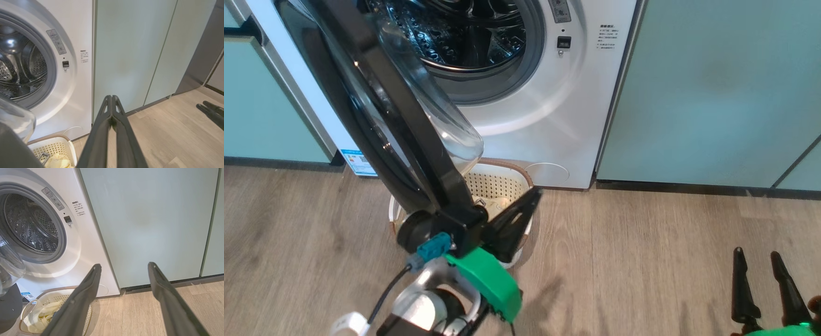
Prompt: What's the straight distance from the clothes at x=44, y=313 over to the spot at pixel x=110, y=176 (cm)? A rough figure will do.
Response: 62

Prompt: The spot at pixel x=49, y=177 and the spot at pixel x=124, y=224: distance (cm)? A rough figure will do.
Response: 28

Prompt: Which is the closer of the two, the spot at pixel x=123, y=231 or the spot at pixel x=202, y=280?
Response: spot at pixel x=123, y=231

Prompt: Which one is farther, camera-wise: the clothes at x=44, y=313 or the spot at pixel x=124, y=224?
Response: clothes at x=44, y=313

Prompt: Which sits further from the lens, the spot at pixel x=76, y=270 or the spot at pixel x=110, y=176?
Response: spot at pixel x=76, y=270

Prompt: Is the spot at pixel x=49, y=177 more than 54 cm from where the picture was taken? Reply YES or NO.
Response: NO

